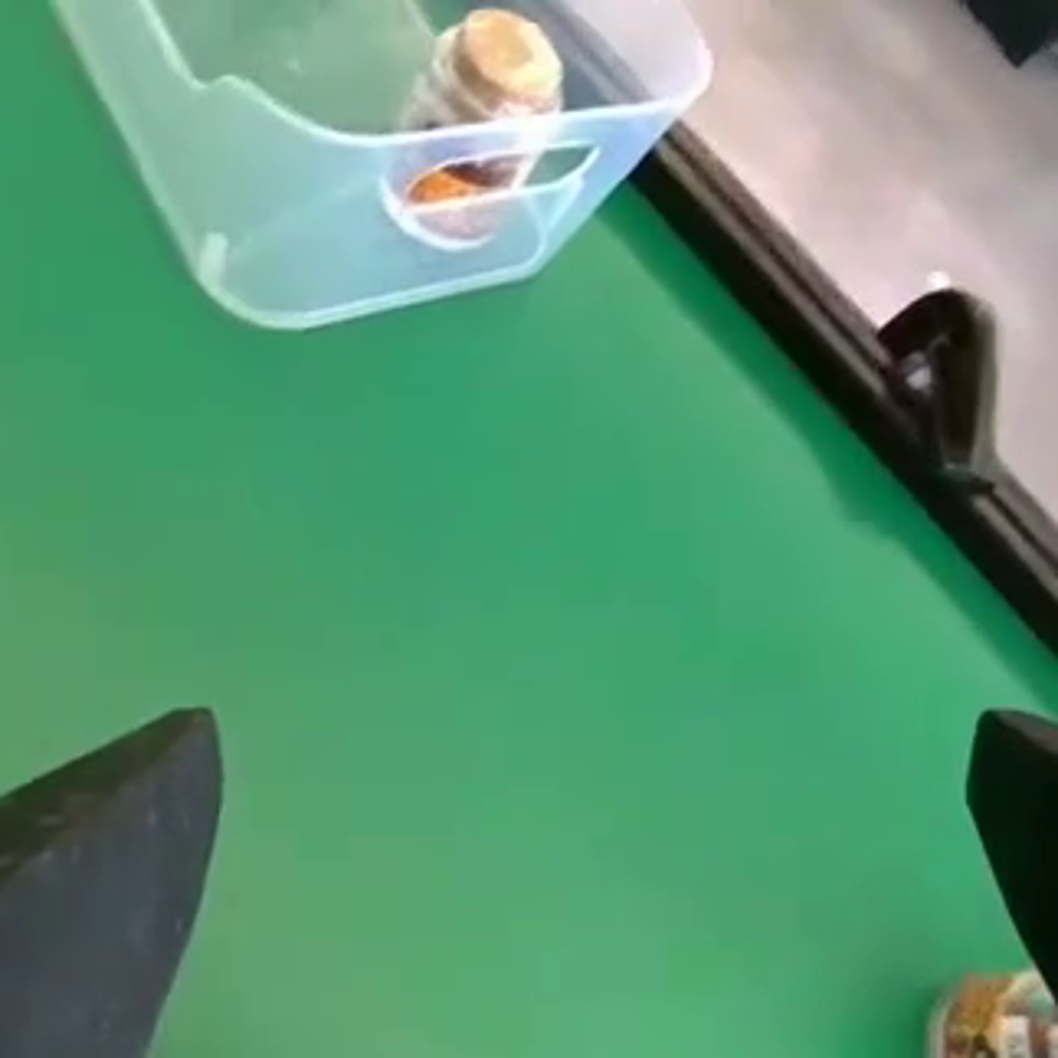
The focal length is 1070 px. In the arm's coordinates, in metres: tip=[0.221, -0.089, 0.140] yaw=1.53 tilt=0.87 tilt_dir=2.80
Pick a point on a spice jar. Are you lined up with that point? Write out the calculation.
Spice jar: pixel (496, 73)
Where the gripper would land if lowered vertically: (329, 960)
Offset right in the picture ~ 0.014 m
Offset up in the picture ~ 0.217 m
Picture right, in the arm's axes = (cos(yaw), sin(yaw)) = (cos(1.53), sin(1.53)) = (0.041, 0.999)
Picture up, in the arm's axes = (-sin(yaw), cos(yaw)) = (-0.999, 0.041)
Move = offset right * picture right + offset up * picture up = 0.014 * (0.041, 0.999) + 0.217 * (-0.999, 0.041) = (-0.216, 0.023) m
New position = tip + move = (0.221, -0.089) + (-0.216, 0.023) = (0.005, -0.066) m
Distance to move = sqrt((-0.216)**2 + 0.023**2) = 0.217 m
Lined up (within 0.02 m)? 0.217 >= 0.02, so no
